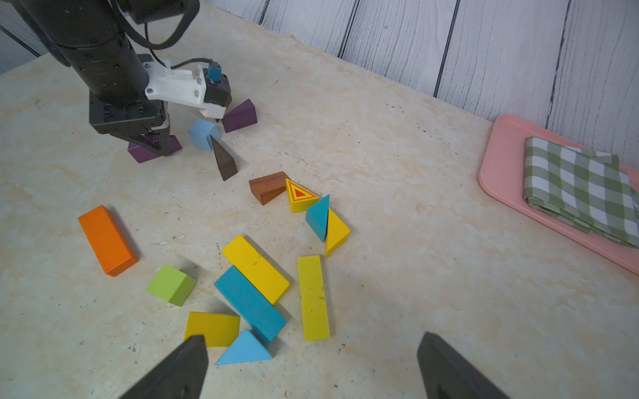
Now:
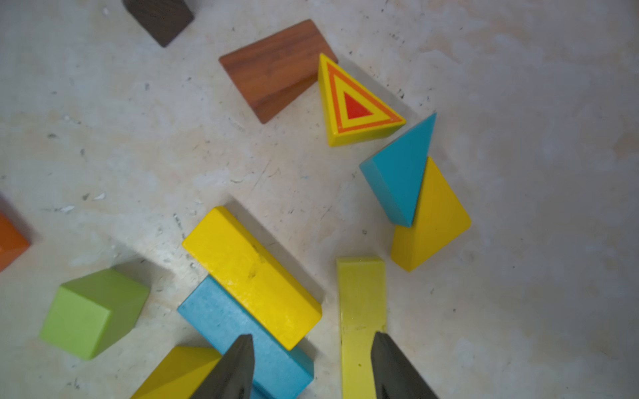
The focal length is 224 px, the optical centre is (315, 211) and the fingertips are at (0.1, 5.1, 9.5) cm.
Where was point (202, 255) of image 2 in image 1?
[230, 256]
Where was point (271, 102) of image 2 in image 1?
[267, 194]
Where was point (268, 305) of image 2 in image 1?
[261, 279]
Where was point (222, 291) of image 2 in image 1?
[238, 272]
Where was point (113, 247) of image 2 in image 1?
[181, 261]
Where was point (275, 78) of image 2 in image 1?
[269, 187]
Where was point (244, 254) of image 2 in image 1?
[251, 254]
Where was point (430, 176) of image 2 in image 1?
[330, 214]
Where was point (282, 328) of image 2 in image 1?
[268, 292]
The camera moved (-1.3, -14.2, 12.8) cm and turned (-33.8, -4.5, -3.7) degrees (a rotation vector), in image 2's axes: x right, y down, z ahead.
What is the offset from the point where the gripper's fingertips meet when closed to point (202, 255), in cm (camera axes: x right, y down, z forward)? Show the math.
Same point in image 1: (230, 256)
Lens distortion: small
With the camera's turn undone = (230, 256) rotated by (33.8, 4.5, 3.7) degrees = (247, 114)
Shift in y = 114 - 255 = -141 px
Pixels from centre = 114 - 211 = -97 px
Depth = (focal length * move down - pixels from centre * move ahead) / shift = (224 * (-14.2) - (-97) * 12.8) / (-141) = (-3180.8 - (-1241.6)) / (-141) = -1939.2 / (-141) = 13.8 cm
Right of the camera ~ -7.0 cm
Down from the camera ~ 2.5 cm
From the fingertips = (right, down, depth) - fingertips = (-7.0, 2.5, 13.8) - (0.1, 5.1, 9.5) = (-7.1, -2.6, 4.3) cm
Is that point where the fingertips would close? no
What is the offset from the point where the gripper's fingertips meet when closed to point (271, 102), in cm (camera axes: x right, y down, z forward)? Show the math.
Same point in image 1: (267, 194)
Lens distortion: small
With the camera's turn undone = (267, 194) rotated by (33.8, 4.5, 3.7) degrees = (282, 33)
Shift in y = 33 - 102 = -69 px
Pixels from centre = 33 - 211 = -178 px
Depth = (focal length * move down - pixels from centre * move ahead) / shift = (224 * (-14.2) - (-178) * 12.8) / (-69) = (-3180.8 - (-2278.4)) / (-69) = -902.4 / (-69) = 13.1 cm
Right of the camera ~ -2.6 cm
Down from the camera ~ -6.0 cm
From the fingertips = (right, down, depth) - fingertips = (-2.6, -6.0, 13.1) - (0.1, 5.1, 9.5) = (-2.7, -11.1, 3.6) cm
Is that point where the fingertips would close? no
